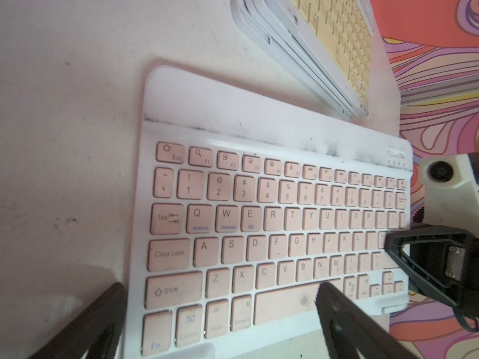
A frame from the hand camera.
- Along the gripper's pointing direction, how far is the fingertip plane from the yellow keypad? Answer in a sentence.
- Looking down the gripper's axis, the fingertips are behind the yellow keypad by 177mm.
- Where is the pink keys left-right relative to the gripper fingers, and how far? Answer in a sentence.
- The sideways correction needed to align the end effector with the pink keys is 35mm to the right.
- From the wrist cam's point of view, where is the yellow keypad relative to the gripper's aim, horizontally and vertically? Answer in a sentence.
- Aiming the tool tip at the yellow keypad without moving forward requires 117mm to the right and 112mm up.
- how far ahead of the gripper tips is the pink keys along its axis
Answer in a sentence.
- To be level with the pink keys, the gripper must still advance 45mm.
